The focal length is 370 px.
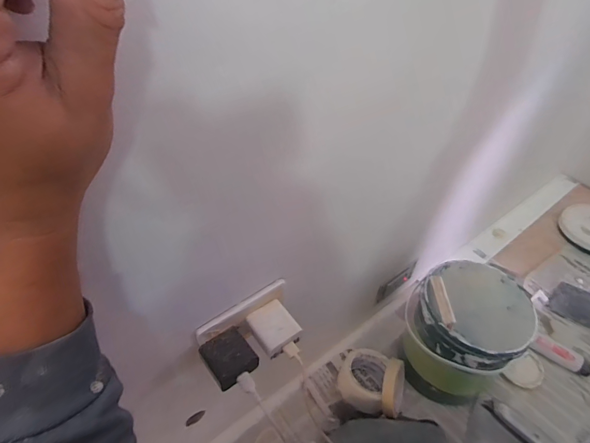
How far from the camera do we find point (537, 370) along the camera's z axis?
753mm

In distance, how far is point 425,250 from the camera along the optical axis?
801 mm

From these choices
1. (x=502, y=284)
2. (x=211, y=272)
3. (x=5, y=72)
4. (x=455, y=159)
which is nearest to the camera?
(x=5, y=72)

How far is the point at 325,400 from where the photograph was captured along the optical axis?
2.256 ft

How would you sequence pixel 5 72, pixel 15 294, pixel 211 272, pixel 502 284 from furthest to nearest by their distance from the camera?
pixel 502 284
pixel 211 272
pixel 15 294
pixel 5 72

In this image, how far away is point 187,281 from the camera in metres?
0.359

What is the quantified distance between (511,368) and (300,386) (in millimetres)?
429

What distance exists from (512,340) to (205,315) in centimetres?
57.1

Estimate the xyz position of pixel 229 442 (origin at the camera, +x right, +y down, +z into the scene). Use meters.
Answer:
(-0.113, 0.380, 0.634)

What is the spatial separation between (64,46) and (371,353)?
2.326 feet

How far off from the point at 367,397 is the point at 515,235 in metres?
0.671

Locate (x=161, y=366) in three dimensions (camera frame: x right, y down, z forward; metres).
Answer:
(-0.152, 0.165, 0.418)

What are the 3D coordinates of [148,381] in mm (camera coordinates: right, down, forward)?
(-166, 181, 418)

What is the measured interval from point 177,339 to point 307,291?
0.622ft

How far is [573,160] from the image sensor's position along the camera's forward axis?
1.244m

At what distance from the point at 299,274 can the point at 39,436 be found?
0.329 m

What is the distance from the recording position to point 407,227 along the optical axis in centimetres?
62.5

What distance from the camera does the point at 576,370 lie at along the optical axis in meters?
0.740

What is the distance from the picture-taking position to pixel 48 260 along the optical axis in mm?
175

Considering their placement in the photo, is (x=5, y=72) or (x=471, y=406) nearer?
(x=5, y=72)

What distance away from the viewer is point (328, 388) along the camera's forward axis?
27.55 inches

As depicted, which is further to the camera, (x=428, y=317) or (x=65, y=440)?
(x=428, y=317)

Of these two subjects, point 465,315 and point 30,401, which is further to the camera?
point 465,315
